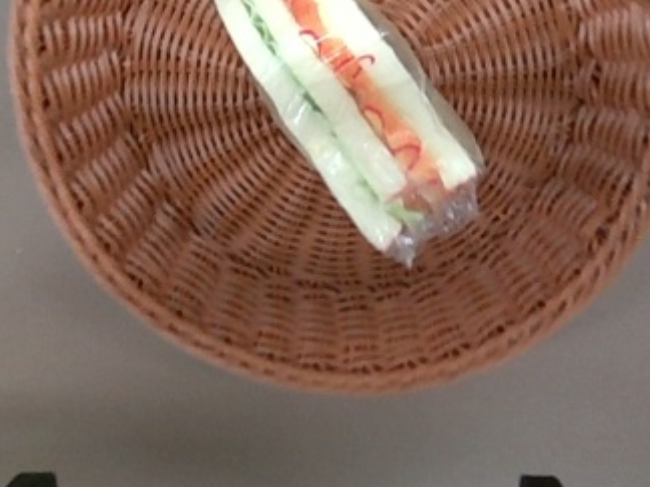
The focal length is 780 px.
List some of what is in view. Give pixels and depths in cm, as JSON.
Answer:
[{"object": "round reddish-brown basket", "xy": [107, 247], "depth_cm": 37.1}, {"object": "sandwich", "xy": [342, 91], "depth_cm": 28.6}]

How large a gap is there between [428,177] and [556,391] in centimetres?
22.6

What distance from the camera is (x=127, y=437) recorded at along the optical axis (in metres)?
0.473

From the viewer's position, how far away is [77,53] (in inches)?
13.83

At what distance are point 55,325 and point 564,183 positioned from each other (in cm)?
28.9

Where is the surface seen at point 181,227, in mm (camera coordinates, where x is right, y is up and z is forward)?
(-73, 8, 404)

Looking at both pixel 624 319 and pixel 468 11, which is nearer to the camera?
pixel 468 11

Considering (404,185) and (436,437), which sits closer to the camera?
(404,185)

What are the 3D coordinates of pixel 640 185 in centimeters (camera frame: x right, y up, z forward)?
(13.9, 2.6, 33.6)

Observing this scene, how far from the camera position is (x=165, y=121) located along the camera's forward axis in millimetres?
382

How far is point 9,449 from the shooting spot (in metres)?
0.482

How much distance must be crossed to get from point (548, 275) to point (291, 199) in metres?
0.131

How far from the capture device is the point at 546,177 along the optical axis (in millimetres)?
382

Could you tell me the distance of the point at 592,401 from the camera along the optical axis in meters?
0.445

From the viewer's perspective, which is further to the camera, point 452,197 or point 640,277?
point 640,277

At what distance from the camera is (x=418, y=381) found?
1.260ft

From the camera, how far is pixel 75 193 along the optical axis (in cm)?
36.1

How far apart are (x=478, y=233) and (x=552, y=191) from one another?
0.043 meters
